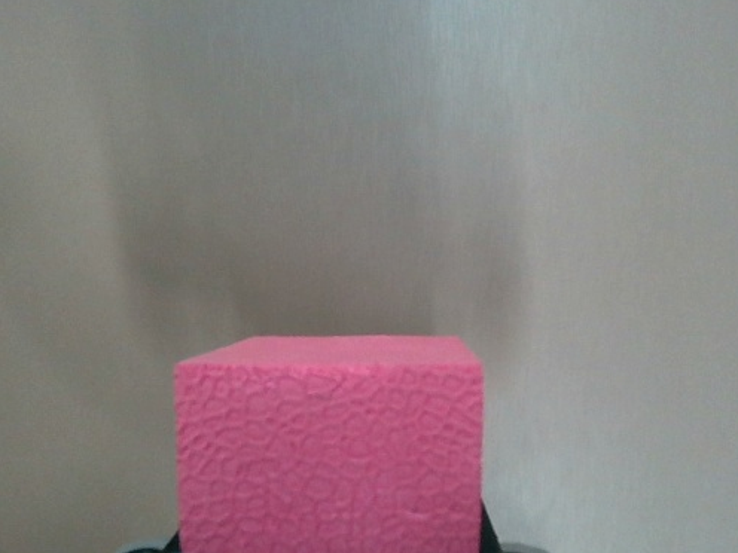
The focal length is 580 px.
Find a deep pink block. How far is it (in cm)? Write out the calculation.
Pixel: (329, 452)
Edges: (179, 498), (479, 498)
Span in pixels = 479 − 179 = 300 px
Actual span ≈ 5.5 cm
Distance = focal length × actual span / span in pixels = 580 × 5.5 / 300 = 10.6 cm
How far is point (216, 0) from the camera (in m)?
0.208
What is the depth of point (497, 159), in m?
0.204
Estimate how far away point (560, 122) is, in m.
0.201
